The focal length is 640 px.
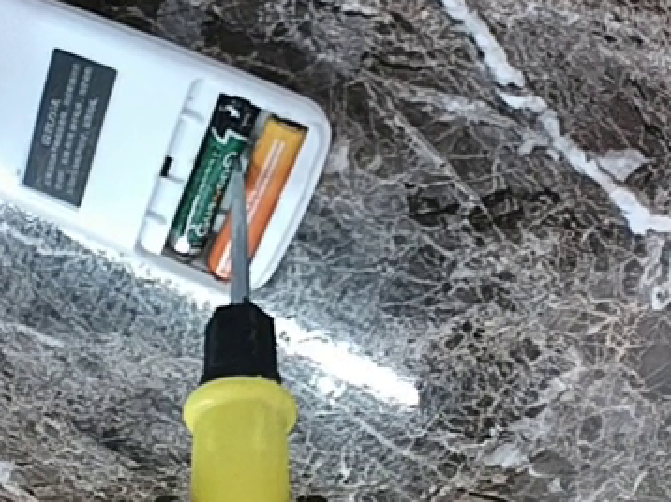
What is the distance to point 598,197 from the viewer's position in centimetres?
16.0

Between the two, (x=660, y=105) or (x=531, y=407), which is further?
(x=531, y=407)

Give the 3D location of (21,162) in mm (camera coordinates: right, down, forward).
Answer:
(-78, -22, 145)

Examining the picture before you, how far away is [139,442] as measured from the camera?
20.1cm

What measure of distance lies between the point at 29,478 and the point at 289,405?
0.542ft

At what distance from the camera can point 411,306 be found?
175 millimetres

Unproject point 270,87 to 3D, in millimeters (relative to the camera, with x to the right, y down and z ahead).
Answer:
(-14, -37, 143)

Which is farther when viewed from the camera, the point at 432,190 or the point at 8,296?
the point at 8,296

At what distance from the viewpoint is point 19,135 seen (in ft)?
0.468

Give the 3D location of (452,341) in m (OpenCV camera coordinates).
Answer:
(0.033, 0.026, 0.179)

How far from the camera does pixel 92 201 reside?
0.488ft

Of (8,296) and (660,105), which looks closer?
(660,105)

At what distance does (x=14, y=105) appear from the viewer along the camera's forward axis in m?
0.139

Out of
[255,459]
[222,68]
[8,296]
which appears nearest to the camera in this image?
[255,459]

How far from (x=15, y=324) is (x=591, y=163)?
176 mm

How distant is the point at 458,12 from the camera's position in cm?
14.4

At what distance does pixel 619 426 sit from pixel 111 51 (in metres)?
0.182

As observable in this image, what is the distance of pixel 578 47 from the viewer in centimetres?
14.5

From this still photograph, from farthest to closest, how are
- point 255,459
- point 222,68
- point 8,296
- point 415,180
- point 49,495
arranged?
1. point 49,495
2. point 8,296
3. point 415,180
4. point 222,68
5. point 255,459

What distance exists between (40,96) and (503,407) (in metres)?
0.155

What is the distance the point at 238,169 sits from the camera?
148 millimetres

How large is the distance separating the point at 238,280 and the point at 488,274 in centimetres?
7.4

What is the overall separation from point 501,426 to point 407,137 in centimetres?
9.4
